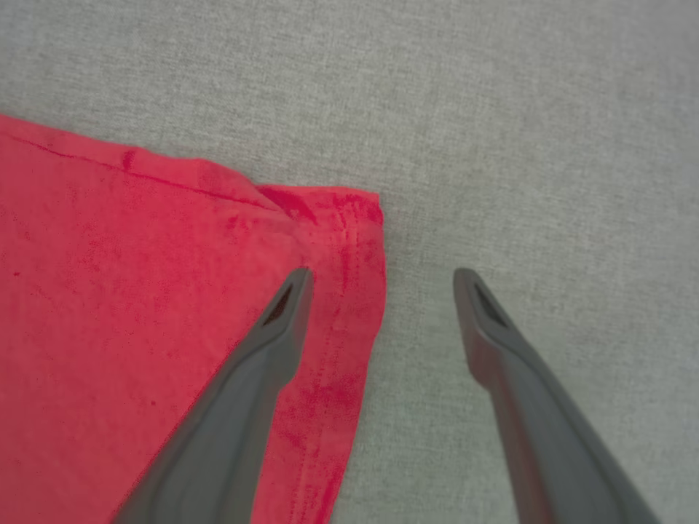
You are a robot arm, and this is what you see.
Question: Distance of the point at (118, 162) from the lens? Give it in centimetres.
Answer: 13.8 centimetres

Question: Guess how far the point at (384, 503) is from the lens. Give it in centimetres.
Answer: 14.5 centimetres

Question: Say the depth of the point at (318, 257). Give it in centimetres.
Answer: 13.9 centimetres

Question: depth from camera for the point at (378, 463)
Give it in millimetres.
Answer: 144 millimetres

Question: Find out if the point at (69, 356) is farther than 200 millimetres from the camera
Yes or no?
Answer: No

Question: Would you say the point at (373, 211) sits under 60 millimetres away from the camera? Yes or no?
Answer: No

